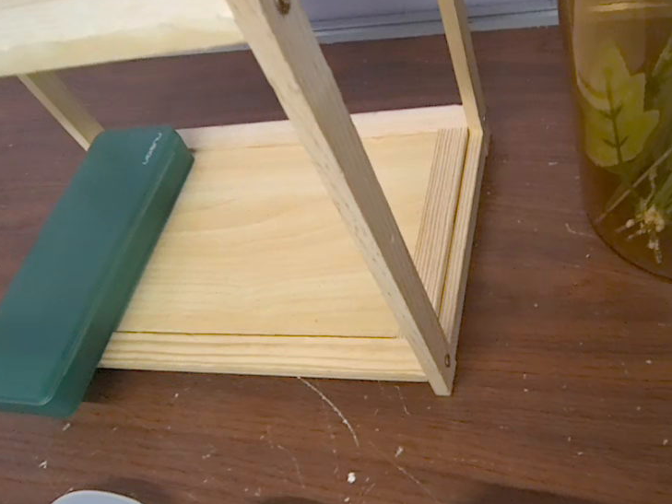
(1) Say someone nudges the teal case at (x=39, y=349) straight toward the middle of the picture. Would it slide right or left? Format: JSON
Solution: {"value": "right"}
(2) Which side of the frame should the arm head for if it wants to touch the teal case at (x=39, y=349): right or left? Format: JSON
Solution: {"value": "left"}
